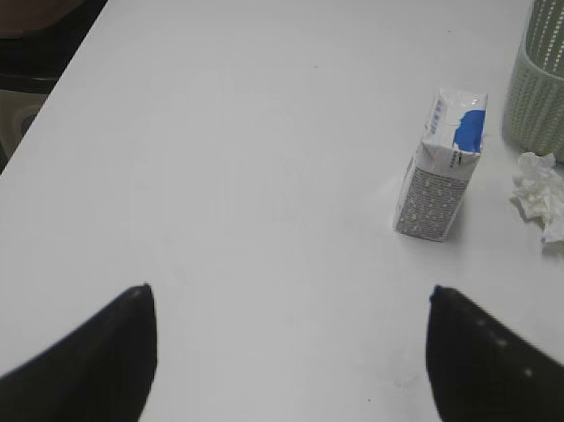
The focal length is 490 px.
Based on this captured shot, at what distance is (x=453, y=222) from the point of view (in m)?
0.416

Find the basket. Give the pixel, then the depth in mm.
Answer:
(559,78), 381 mm

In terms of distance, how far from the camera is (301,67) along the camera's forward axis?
0.547 m

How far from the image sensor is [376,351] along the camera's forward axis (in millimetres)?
352

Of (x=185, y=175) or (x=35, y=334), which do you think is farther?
(x=185, y=175)

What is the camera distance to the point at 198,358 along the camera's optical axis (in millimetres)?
352

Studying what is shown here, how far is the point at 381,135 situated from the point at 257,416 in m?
0.281

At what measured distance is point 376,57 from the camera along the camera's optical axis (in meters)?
0.553

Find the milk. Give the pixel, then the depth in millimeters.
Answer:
(440,164), 335 millimeters

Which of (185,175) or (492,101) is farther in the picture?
(492,101)

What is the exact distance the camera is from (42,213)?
1.417ft

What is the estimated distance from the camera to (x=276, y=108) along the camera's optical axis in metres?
0.506

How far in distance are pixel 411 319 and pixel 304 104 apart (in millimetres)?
249

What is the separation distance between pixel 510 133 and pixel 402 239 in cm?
16.2

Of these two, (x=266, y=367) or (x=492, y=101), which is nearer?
(x=266, y=367)

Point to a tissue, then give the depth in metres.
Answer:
[547,203], 0.401 metres

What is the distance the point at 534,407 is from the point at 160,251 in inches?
14.14

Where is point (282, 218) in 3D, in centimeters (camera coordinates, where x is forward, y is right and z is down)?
(42.2, 0.0, 0.6)

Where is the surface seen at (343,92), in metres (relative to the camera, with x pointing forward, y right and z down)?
(0.519, 0.065, -0.127)

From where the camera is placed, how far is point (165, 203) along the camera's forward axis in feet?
1.428
